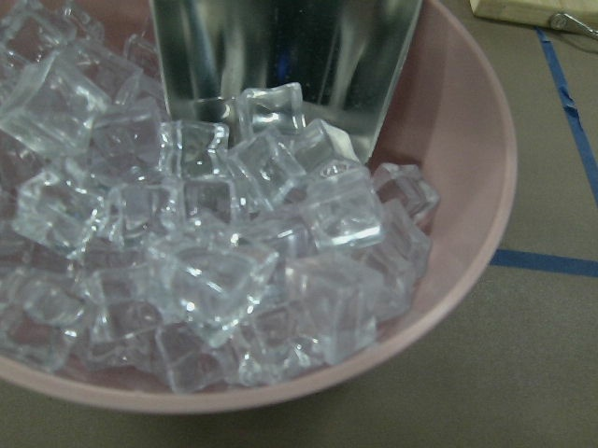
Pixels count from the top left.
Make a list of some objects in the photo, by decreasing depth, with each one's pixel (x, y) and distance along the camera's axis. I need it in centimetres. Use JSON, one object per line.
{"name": "blue tape", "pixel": [529, 260], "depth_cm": 24.1}
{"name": "clear ice cube", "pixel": [280, 107], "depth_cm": 19.6}
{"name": "metal scoop", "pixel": [374, 84], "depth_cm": 19.5}
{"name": "clear ice cube", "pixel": [137, 49], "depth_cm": 19.3}
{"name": "pink bowl", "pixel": [448, 114], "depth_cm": 18.3}
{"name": "clear ice cube", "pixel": [406, 184], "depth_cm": 18.2}
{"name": "clear ice cube", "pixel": [12, 38], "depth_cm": 16.4}

